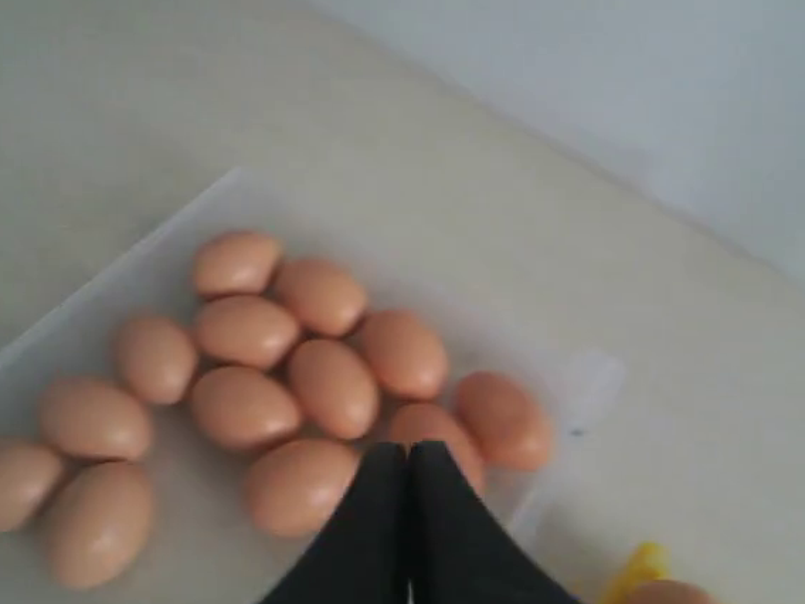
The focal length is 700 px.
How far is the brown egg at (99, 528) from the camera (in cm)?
30.0
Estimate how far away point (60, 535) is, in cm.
30.4
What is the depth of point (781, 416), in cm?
41.1
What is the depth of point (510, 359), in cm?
41.7
